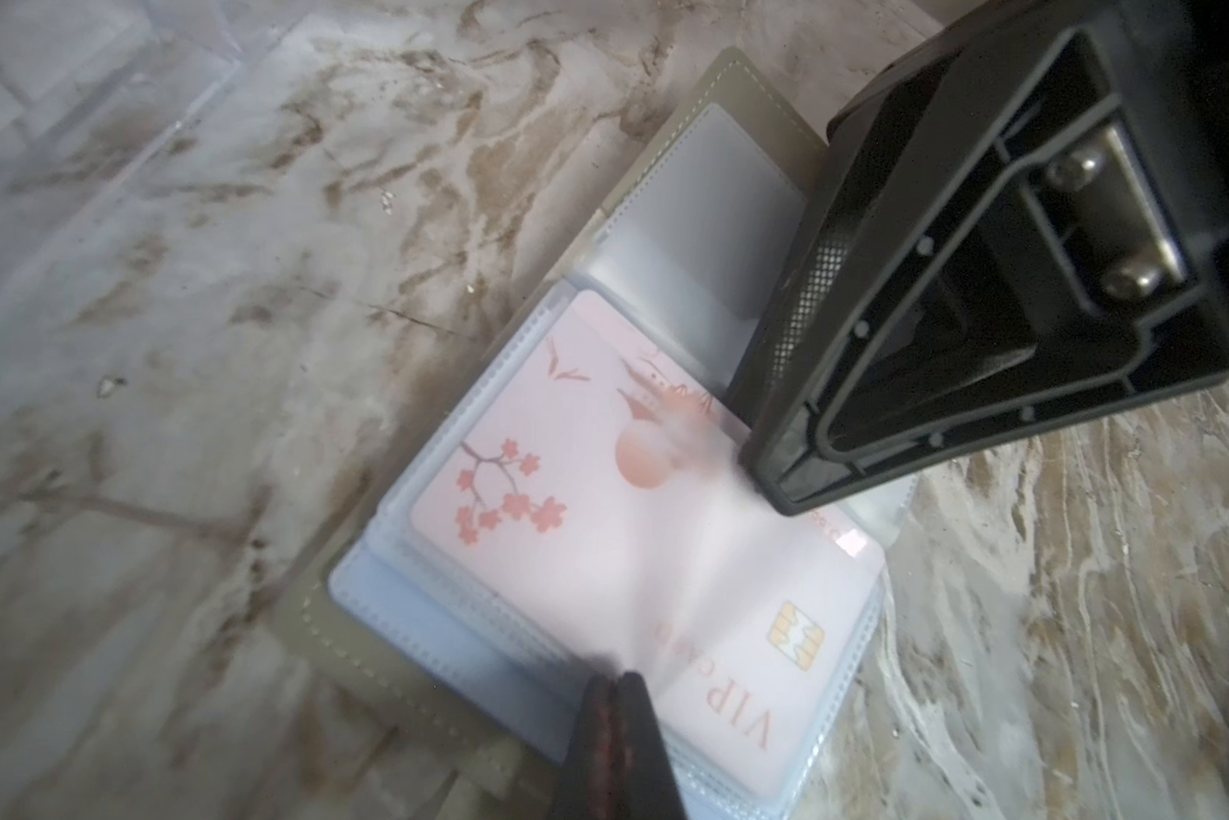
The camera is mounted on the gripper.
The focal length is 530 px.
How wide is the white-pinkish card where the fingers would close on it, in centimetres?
4.5

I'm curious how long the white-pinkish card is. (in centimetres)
8.3

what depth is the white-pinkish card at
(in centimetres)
9.8

